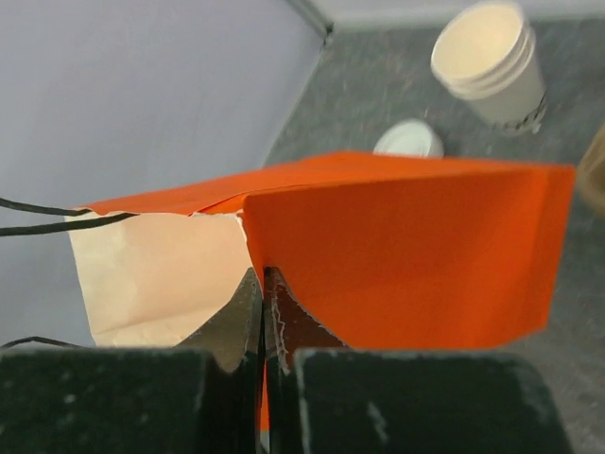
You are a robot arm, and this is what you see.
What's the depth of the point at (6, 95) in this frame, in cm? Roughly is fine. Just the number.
61
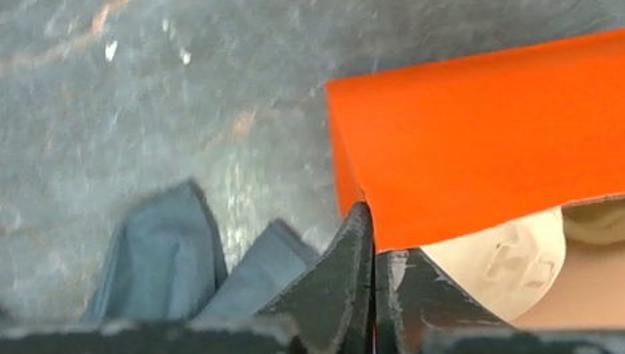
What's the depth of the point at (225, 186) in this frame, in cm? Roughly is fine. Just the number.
39
